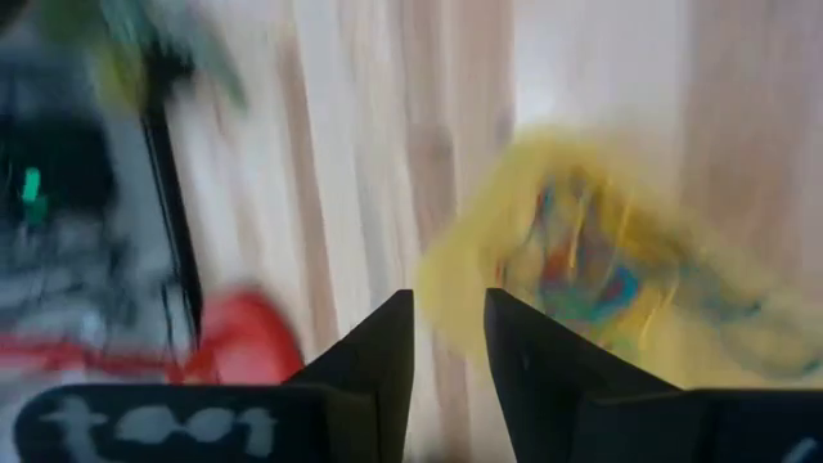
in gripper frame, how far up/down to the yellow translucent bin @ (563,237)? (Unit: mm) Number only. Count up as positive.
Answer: -33
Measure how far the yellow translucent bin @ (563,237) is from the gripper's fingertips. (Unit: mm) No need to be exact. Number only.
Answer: 168
